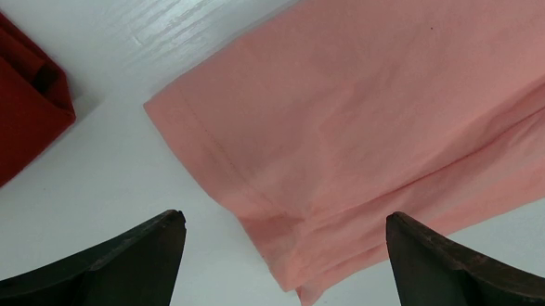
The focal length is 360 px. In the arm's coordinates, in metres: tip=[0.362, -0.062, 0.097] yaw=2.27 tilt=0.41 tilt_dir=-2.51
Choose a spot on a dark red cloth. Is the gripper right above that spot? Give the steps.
Dark red cloth: at (35, 104)
Spot straight below the gripper: (285, 147)
Error right in the image: about -0.121 m
Error up in the image: about 0.034 m
Image right, in the arm's axes = (cos(yaw), sin(yaw)) = (cos(2.27), sin(2.27)) = (-0.644, 0.765)
Image up, in the arm's axes = (-sin(yaw), cos(yaw)) = (-0.765, -0.644)
Move = error right * image right + error up * image up = -0.121 * (-0.644, 0.765) + 0.034 * (-0.765, -0.644) = (0.052, -0.114) m
Goal = tip + move = (0.362, -0.062) + (0.052, -0.114) = (0.414, -0.176) m
Length of the move = sqrt(0.052^2 + (-0.114)^2) = 0.125 m
Lined up (within 0.02 m)? 0.125 >= 0.02, so no
